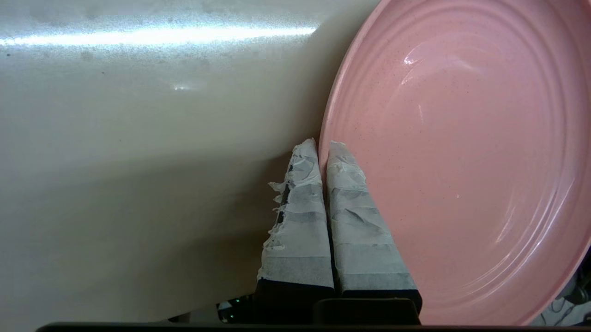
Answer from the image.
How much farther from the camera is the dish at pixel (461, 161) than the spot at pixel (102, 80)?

5.7 centimeters

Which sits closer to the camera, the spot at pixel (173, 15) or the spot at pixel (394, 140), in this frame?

The spot at pixel (173, 15)

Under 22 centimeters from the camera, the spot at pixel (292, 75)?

Yes

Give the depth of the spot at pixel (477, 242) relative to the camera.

18.9 centimeters

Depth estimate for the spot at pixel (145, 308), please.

14.1 centimeters

